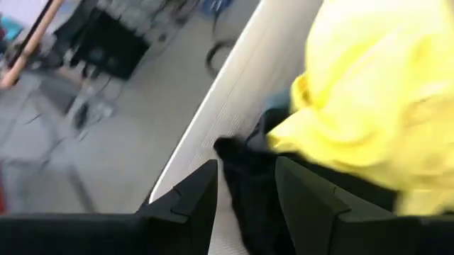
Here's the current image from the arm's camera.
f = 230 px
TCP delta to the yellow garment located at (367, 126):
8.8cm right, 0.2cm up and 5.7cm forward
